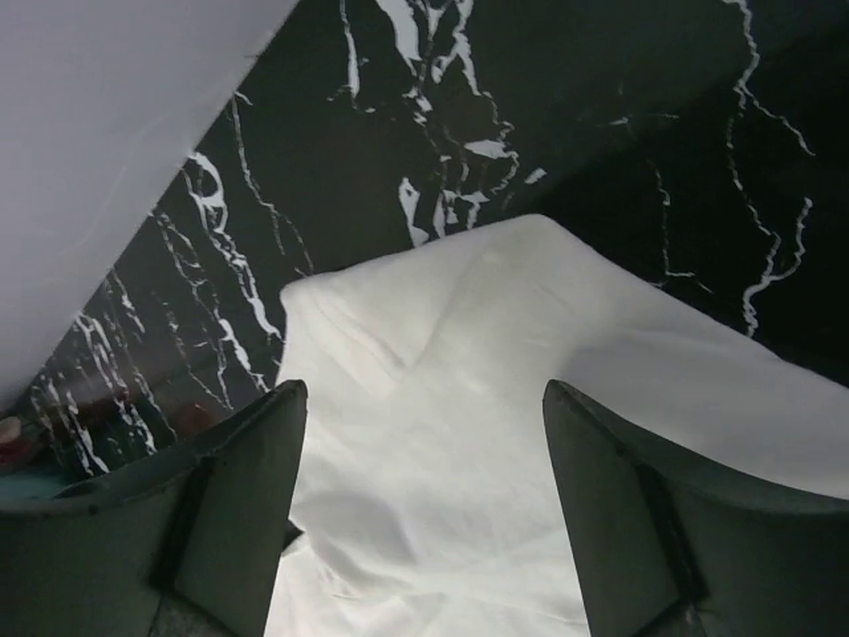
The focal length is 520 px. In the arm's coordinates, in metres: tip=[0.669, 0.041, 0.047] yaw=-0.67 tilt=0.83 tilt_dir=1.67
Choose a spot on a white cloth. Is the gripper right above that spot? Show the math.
White cloth: at (426, 351)
Where the gripper would land: (473, 364)
Error right in the picture ≈ -0.017 m
Error up in the picture ≈ 0.002 m
Picture right, in the arm's axes = (cos(yaw), sin(yaw)) = (cos(-0.67), sin(-0.67)) = (0.784, -0.621)
Picture up, in the arm's axes = (-sin(yaw), cos(yaw)) = (0.621, 0.784)
Move = error right · picture right + error up · picture up = -0.017 · (0.784, -0.621) + 0.002 · (0.621, 0.784) = (-0.012, 0.012) m
New position = tip + move = (0.669, 0.041) + (-0.012, 0.012) = (0.657, 0.053) m
Length of the move = √((-0.012)² + 0.012²) = 0.017 m
Lined up (within 0.02 m)? 0.017 < 0.02, so yes
